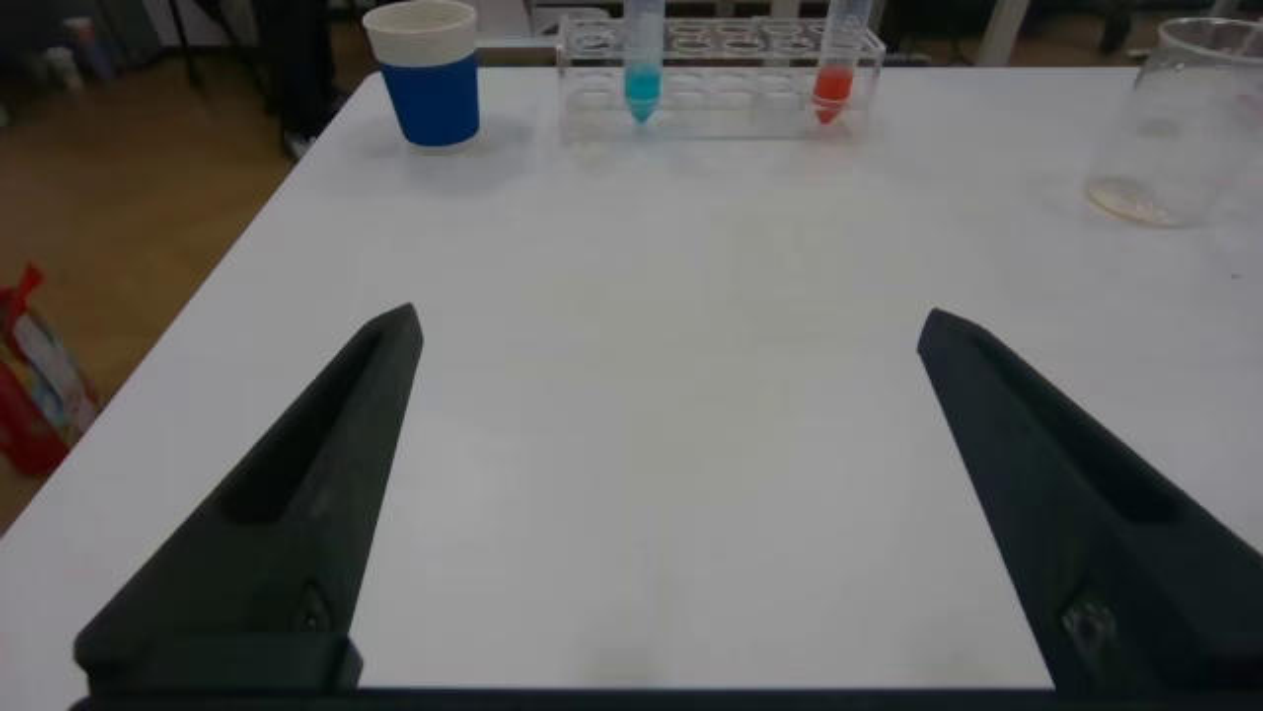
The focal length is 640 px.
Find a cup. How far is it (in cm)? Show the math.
Pixel: (423, 32)
Endpoints: (382, 77), (475, 75)
Apparent span = √((475 - 382)² + (77 - 75)²) = 93 px
True span ≈ 6.4 cm
Depth = focal length · true span / apparent span = 640 · 6.4 / 93 = 44.0 cm
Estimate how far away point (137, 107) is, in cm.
234.7
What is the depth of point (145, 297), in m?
1.523
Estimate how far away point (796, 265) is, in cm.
38.2
